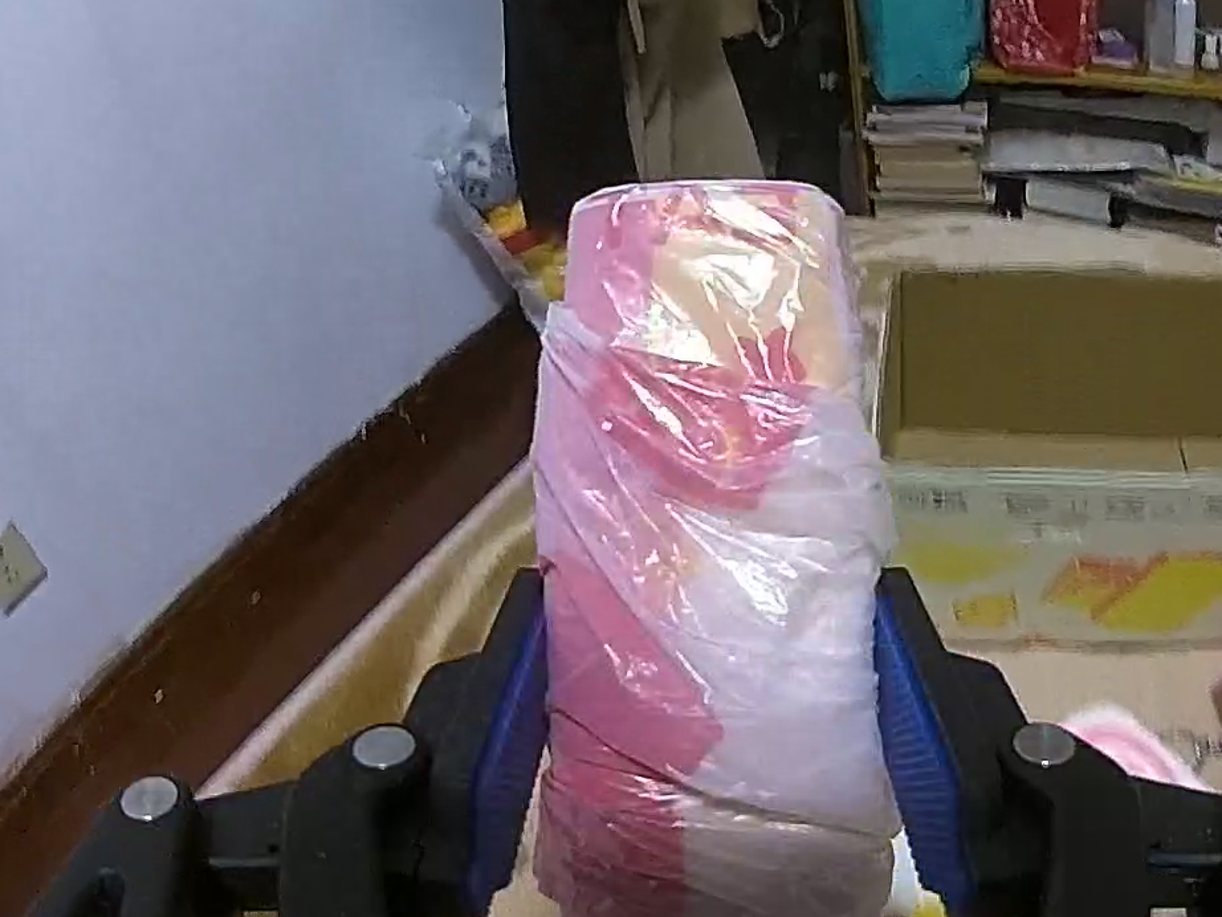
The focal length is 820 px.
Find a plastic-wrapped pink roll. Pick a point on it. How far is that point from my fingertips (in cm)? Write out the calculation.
Where the fingertips would meet: pixel (711, 593), depth ≈ 13.1 cm
Plastic-wrapped pink roll: pixel (712, 505), depth ≈ 10.5 cm
Ahead = object depth - fingertip depth = 10.5 - 13.1 = -2.6 cm
Right of the fingertips ≈ 0.0 cm
Down from the fingertips ≈ -1.9 cm
Straight-line distance = sqrt(ahead^2 + right^2 + down^2) = sqrt((-2.6)^2 + 0.0^2 + (-1.9)^2) = 3.2 cm
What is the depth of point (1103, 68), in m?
1.114
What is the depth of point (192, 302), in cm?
91.8
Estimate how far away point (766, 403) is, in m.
0.109
